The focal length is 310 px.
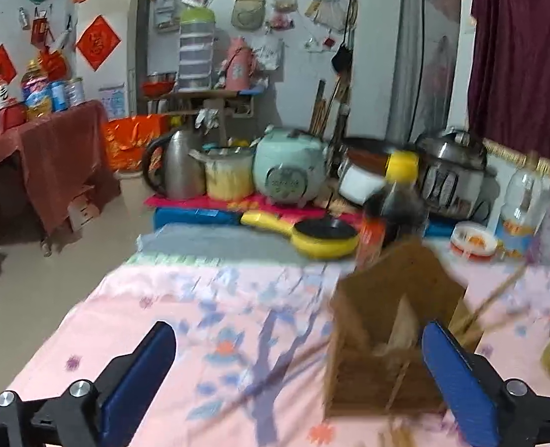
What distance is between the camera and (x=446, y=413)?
27.1 centimetres

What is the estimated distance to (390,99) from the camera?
198.8 centimetres

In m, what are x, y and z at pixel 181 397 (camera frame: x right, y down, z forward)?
(-0.113, 0.199, 0.303)

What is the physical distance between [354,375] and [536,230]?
68.2cm

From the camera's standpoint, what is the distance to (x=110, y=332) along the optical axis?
0.394 metres

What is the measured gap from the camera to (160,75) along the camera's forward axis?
173.2 centimetres

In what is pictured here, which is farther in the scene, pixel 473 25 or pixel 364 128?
pixel 364 128

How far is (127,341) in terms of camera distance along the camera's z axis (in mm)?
383

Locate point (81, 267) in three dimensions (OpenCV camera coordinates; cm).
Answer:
(-102.8, 21.5, 138.0)

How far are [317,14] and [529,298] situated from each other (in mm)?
2235

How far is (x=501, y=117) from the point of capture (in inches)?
29.88

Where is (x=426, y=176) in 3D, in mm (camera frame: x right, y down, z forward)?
(451, -145, 835)

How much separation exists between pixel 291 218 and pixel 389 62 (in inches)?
67.04

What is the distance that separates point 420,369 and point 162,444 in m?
0.275

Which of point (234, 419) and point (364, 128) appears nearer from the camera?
point (234, 419)

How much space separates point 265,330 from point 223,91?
5.882 feet

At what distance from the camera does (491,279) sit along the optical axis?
517mm

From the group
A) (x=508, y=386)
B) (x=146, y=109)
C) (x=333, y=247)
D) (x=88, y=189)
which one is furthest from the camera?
(x=146, y=109)

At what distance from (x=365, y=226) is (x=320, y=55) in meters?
2.155

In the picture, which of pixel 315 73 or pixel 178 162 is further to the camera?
pixel 315 73

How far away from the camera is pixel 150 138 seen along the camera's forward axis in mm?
1754

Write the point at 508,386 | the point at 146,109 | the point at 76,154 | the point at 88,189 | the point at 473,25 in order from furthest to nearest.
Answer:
the point at 146,109 → the point at 88,189 → the point at 76,154 → the point at 473,25 → the point at 508,386

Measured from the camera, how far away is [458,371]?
0.240 ft
